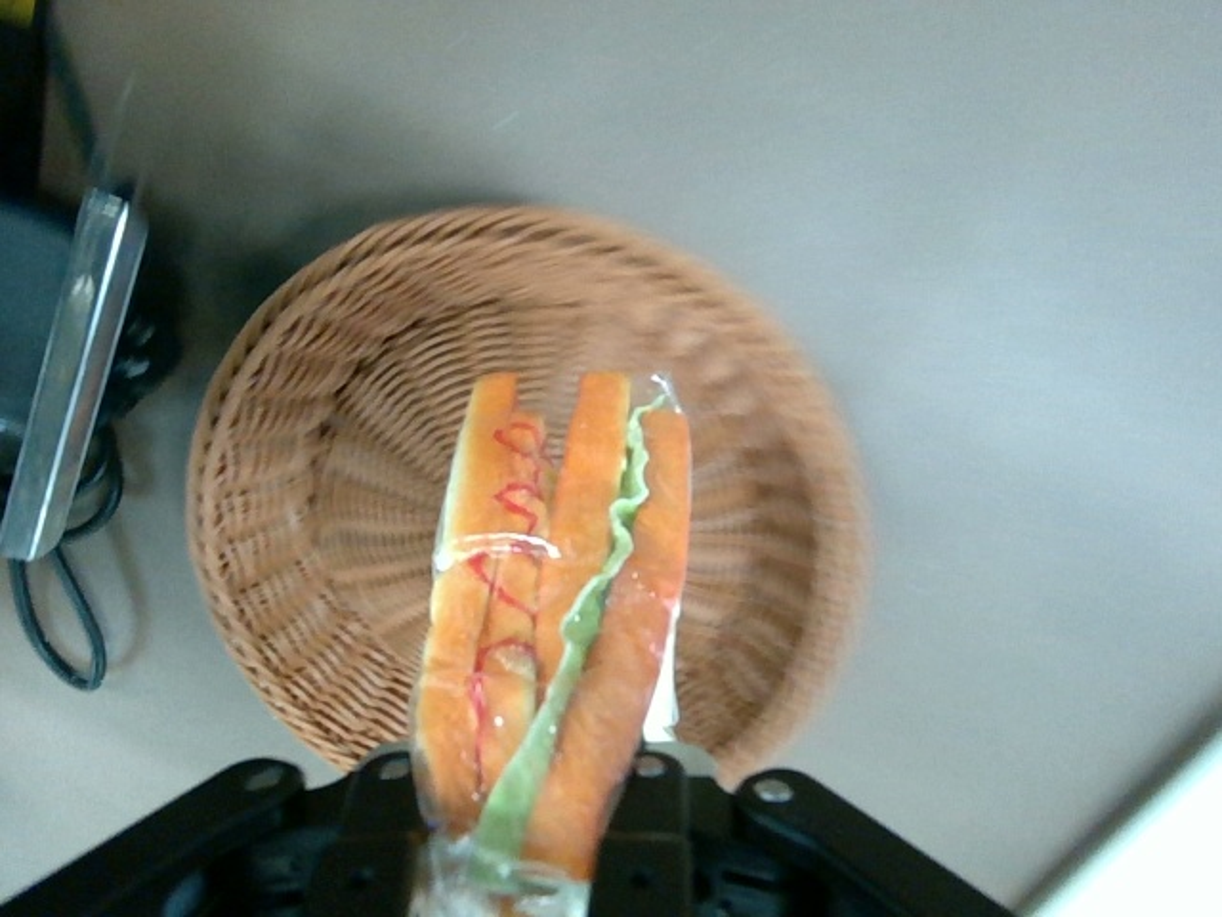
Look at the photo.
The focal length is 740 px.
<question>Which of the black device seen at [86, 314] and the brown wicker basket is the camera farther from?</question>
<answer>the brown wicker basket</answer>
